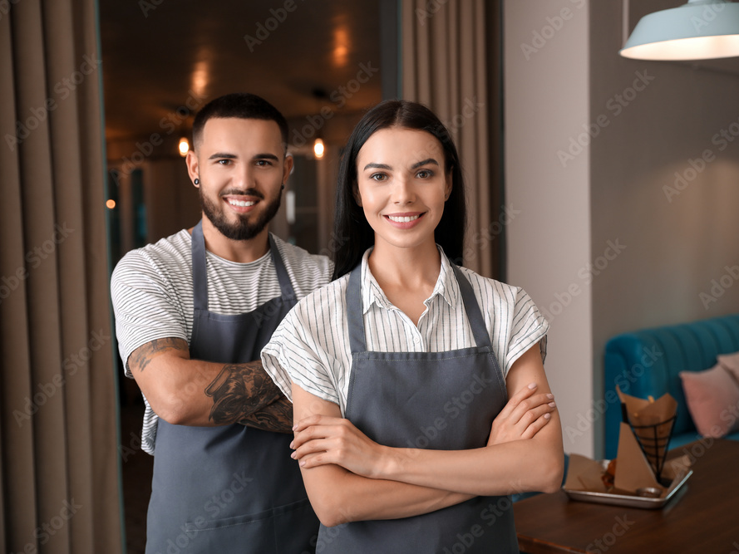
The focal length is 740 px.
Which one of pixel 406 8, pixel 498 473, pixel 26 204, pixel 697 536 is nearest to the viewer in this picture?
pixel 498 473

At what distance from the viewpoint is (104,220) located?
2427mm

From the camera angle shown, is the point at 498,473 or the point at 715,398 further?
the point at 715,398

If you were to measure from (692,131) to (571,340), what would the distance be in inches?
59.5

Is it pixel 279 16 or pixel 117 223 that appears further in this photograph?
pixel 117 223

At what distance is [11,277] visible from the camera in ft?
7.27

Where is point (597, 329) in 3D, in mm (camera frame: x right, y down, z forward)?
(1129, 260, 3664)

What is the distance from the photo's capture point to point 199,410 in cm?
152

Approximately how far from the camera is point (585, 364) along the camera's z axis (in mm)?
3668

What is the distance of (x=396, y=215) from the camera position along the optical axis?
1352mm

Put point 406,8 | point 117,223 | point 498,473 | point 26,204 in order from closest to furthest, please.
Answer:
point 498,473 → point 26,204 → point 406,8 → point 117,223

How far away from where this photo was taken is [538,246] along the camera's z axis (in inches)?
148

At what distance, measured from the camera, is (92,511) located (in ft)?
7.91

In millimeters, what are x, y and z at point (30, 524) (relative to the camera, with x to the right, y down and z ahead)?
(-1027, 750, 2257)

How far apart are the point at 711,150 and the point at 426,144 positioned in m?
3.62

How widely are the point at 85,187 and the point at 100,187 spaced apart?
0.16ft

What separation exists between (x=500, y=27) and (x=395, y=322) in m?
2.87

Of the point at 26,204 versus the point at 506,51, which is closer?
the point at 26,204

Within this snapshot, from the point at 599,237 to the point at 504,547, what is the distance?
2517 millimetres

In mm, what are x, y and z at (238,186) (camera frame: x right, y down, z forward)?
(-297, -205, 1680)

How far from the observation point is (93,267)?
2.42 metres

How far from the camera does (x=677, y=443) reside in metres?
3.59

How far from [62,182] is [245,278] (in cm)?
94
